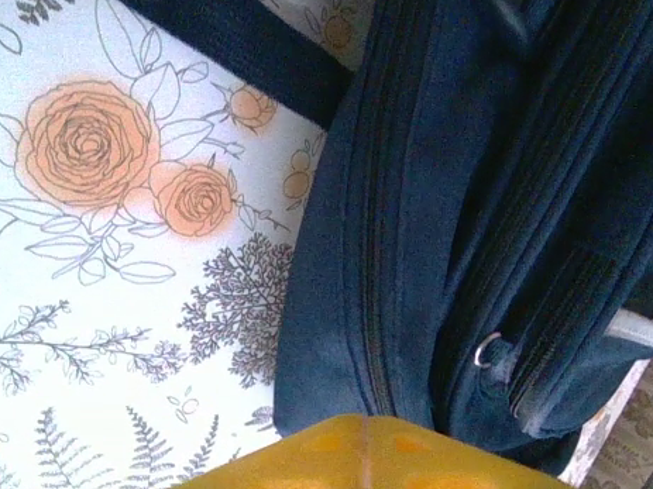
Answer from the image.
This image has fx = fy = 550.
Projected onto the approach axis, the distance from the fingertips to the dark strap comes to 11.1 cm.
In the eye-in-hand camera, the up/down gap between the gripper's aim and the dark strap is 6.3 cm up.
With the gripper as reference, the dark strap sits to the left.
